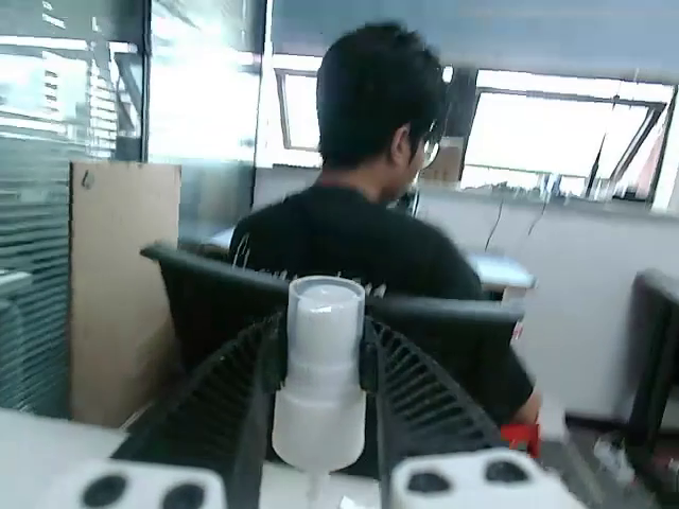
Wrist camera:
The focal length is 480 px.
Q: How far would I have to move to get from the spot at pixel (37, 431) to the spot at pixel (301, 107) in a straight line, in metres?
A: 1.67
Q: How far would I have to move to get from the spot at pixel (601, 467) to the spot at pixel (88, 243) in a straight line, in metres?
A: 1.93
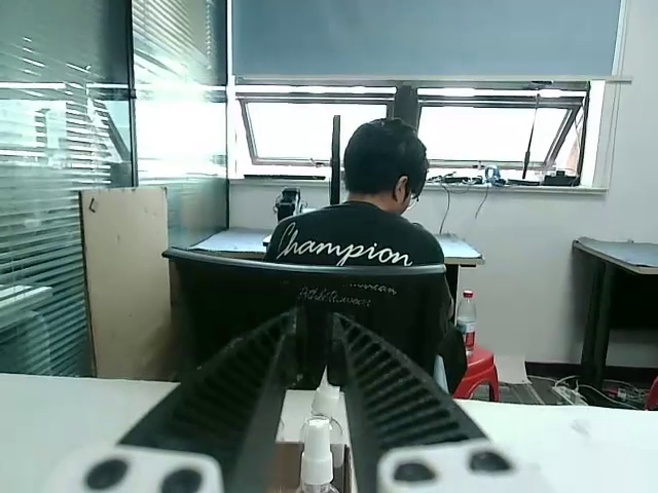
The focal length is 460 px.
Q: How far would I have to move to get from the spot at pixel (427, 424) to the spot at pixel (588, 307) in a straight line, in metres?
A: 2.49
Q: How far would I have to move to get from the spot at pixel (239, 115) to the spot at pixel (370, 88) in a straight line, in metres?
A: 0.65
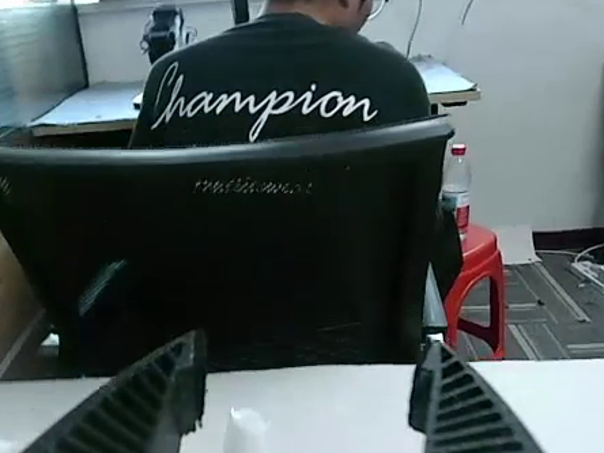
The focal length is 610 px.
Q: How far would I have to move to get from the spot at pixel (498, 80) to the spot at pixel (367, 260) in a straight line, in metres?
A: 1.56
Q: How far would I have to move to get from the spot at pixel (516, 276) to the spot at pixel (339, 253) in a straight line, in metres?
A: 1.74
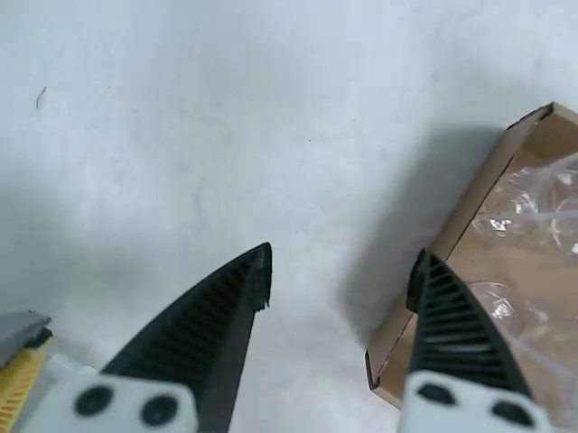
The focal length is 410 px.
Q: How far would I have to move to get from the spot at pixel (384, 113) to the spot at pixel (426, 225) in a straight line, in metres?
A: 0.08
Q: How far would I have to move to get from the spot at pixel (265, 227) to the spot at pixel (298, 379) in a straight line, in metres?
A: 0.10
